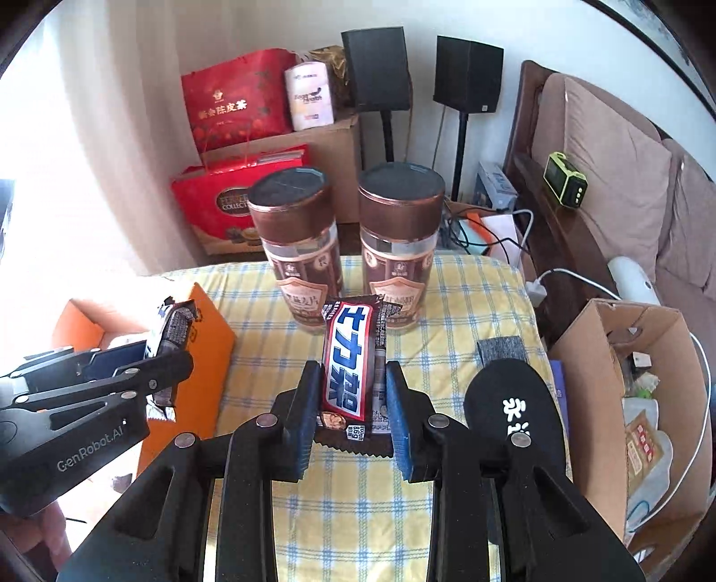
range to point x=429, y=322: 295 millimeters
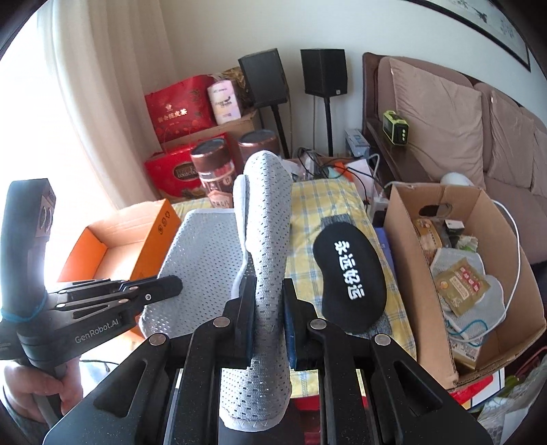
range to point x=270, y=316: 93 millimeters
